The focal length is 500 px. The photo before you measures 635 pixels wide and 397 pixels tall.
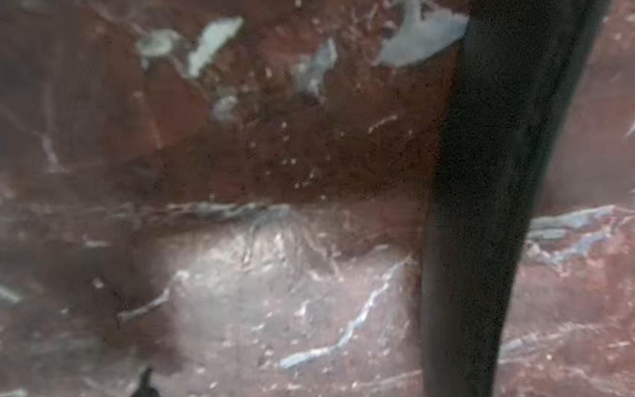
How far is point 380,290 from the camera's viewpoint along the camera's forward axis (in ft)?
0.37

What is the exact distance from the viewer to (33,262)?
0.10m

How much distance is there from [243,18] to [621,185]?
0.287ft

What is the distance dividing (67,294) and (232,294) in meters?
0.03

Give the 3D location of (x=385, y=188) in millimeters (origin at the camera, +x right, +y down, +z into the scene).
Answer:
(14, -2, 101)

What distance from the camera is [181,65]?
0.290 ft

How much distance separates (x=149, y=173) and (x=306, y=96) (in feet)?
0.10

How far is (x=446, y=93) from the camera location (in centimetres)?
9.2

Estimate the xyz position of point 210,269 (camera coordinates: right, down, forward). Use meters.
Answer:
(-0.020, 0.012, 0.107)

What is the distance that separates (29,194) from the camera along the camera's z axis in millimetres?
98

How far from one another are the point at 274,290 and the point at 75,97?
0.05 m

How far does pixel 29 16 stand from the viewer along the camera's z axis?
8.4cm

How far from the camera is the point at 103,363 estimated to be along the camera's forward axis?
116 mm

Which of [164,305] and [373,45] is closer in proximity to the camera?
[373,45]

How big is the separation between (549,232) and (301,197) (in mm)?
56

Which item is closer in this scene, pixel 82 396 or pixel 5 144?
pixel 5 144

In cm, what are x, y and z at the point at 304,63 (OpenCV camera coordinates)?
(-0.2, -2.3, 8.9)

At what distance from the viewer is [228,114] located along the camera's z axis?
9.3 centimetres

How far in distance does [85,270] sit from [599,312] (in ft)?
0.38

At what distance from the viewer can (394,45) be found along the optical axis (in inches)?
3.45
